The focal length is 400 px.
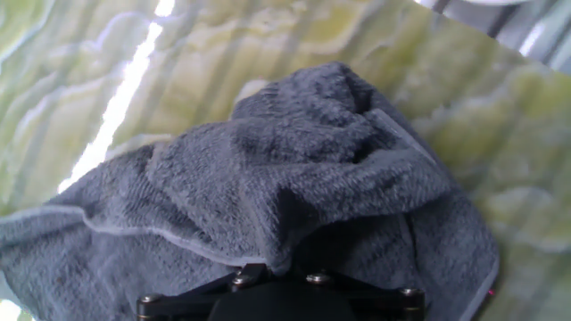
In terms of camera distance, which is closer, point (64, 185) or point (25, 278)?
point (25, 278)

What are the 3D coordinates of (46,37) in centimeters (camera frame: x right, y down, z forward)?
(-19.6, -9.7, 32.8)

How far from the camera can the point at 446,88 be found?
27.7cm

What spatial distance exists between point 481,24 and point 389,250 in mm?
161

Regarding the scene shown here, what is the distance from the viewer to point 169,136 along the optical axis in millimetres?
319

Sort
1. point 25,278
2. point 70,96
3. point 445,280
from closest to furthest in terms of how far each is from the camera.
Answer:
point 445,280
point 25,278
point 70,96

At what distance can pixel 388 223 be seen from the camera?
254mm

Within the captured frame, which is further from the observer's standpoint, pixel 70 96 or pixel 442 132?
pixel 70 96

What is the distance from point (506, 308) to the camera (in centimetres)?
28.6

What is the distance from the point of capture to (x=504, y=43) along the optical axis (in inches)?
10.55

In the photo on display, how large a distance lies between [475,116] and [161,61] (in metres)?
0.23

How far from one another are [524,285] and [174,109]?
285 millimetres

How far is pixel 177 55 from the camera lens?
310 millimetres

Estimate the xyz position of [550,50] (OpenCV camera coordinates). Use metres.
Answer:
(0.171, -0.070, 0.264)

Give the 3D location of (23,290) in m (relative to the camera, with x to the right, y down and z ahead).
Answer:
(-0.193, 0.097, 0.294)

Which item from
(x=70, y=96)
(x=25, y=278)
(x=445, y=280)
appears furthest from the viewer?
(x=70, y=96)

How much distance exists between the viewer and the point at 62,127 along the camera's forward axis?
1.099ft

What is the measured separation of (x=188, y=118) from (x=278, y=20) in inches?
3.96

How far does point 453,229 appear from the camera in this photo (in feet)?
0.84

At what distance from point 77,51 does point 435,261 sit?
1.022 feet

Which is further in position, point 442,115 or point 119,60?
point 119,60

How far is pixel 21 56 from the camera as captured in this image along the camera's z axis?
0.33m

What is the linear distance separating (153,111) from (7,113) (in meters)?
0.13
